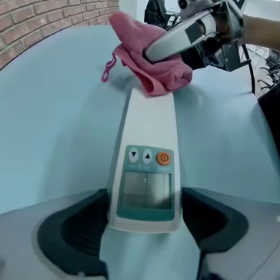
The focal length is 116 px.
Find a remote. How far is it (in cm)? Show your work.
Location: (149, 140)
Endpoints: (114, 160), (178, 160)
Apparent size = 178 − 114 = 64 px
Actual size ≈ 5.8 cm
Distance from the camera = focal length × actual size ÷ apparent size = 116 × 5.8 ÷ 64 = 10.5 cm
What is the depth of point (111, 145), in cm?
11.9
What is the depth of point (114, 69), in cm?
19.3
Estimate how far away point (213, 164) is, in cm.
12.1
